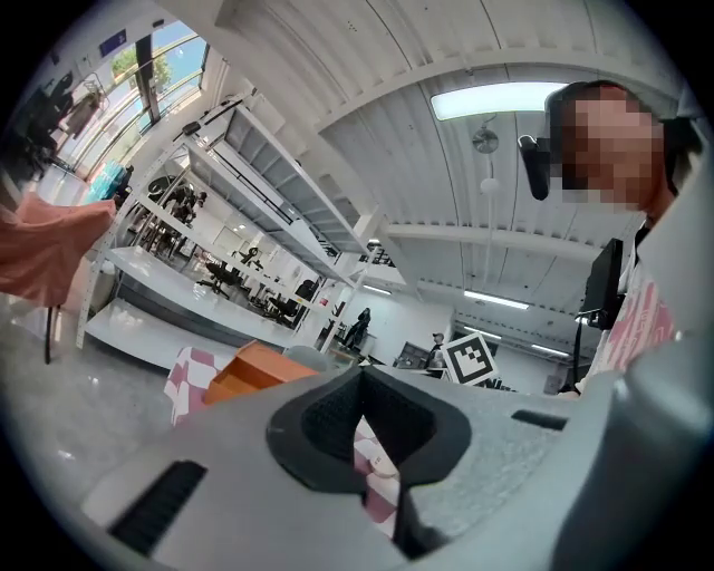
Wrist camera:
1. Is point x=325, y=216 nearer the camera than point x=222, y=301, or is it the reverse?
point x=222, y=301
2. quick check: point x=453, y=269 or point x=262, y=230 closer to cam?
point x=262, y=230
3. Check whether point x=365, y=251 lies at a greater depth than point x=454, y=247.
nope
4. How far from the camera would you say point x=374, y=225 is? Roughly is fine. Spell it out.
two hundred sixty-six centimetres
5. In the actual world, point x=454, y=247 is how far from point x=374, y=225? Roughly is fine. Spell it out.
one hundred forty-three centimetres
